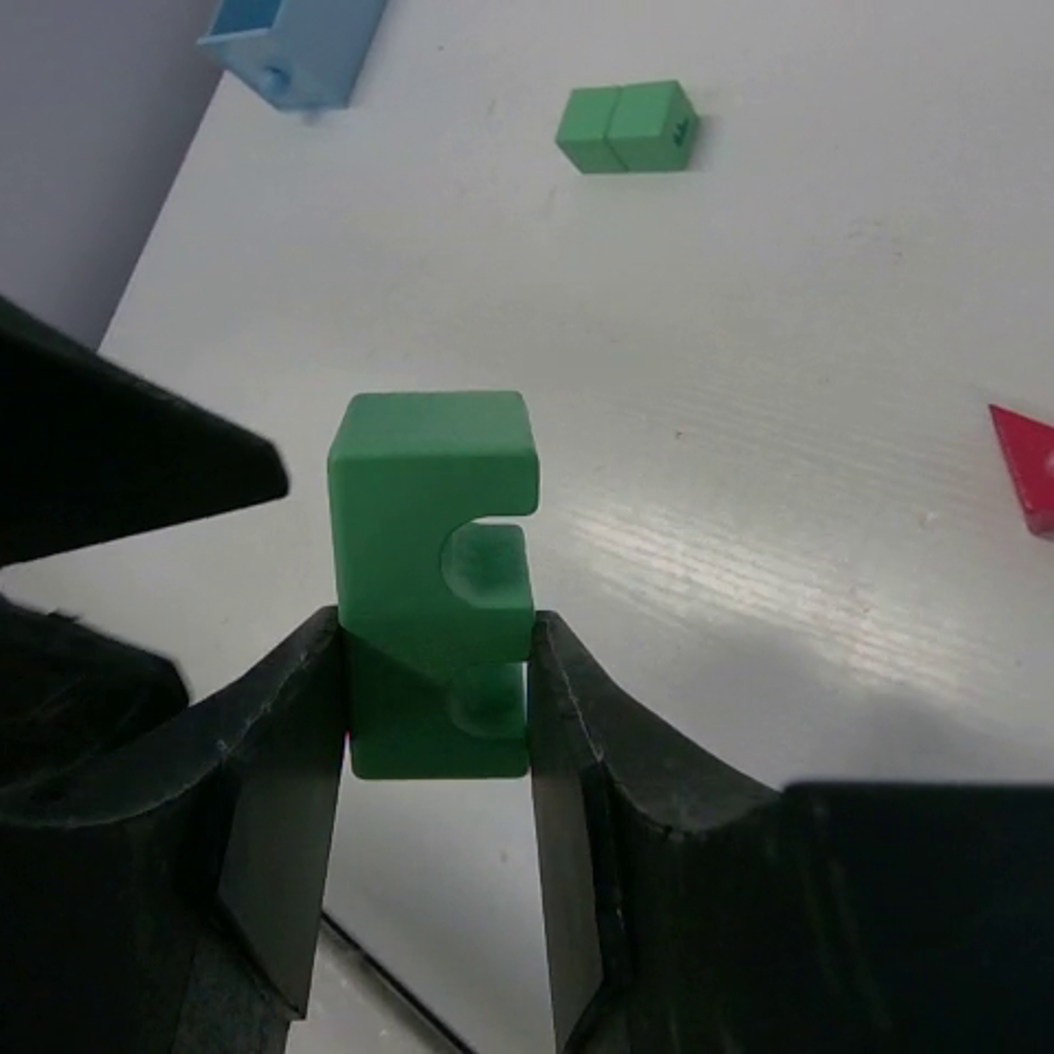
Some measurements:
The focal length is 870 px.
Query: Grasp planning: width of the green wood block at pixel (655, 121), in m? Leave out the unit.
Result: 0.04
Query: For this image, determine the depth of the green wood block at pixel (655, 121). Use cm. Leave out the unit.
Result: 40
